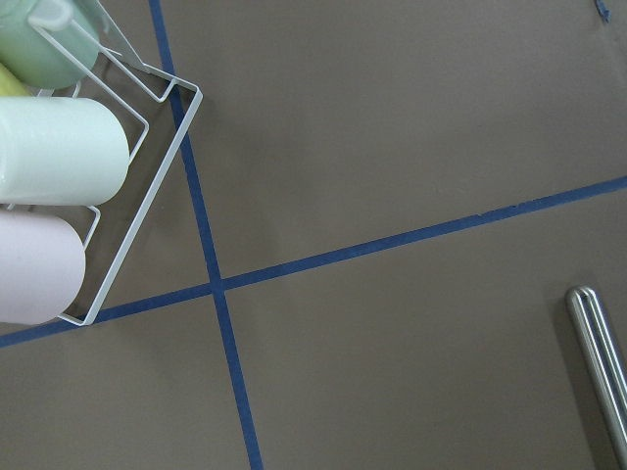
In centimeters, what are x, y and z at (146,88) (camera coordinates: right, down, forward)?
(-14.1, -12.6, 38.5)

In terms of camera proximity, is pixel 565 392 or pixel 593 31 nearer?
pixel 565 392

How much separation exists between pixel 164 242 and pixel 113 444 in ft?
0.56

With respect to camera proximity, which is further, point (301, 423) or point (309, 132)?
point (309, 132)

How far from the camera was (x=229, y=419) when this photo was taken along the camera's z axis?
1.223 feet

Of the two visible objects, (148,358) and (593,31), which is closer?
(148,358)

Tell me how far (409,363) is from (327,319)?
77 millimetres

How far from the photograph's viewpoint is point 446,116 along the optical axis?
0.41 meters

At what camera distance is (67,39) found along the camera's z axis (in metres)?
0.30

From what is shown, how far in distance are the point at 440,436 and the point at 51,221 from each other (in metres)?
0.33

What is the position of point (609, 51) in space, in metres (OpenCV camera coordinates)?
(0.271, -0.171, 0.414)

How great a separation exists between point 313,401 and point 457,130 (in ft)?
0.87

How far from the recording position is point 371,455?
1.204 ft

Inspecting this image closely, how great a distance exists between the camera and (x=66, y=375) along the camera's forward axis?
37.9 centimetres

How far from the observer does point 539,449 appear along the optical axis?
366 millimetres

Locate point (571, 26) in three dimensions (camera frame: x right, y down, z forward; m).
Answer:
(0.238, -0.195, 0.418)

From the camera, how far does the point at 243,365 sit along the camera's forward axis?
0.38 metres

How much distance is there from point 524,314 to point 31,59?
414mm

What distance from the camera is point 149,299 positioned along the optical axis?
1.273ft

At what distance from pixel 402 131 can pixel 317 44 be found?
113mm

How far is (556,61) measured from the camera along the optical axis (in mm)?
414
